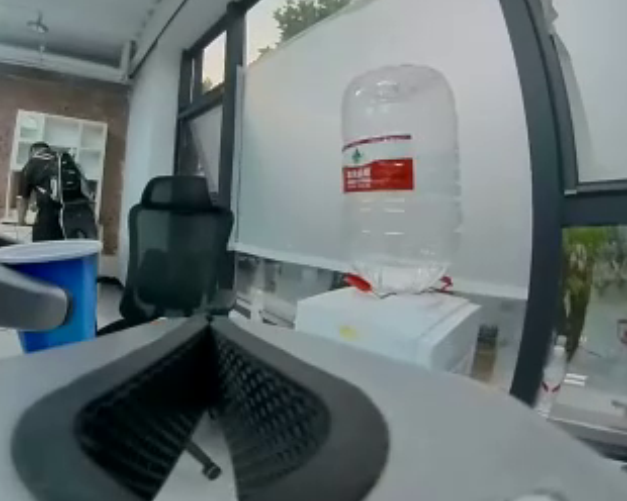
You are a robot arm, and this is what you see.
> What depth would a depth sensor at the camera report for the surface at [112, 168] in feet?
approx. 9.1 feet
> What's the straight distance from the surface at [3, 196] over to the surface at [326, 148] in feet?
approx. 10.5 feet
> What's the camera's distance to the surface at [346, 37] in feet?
approx. 4.0 feet
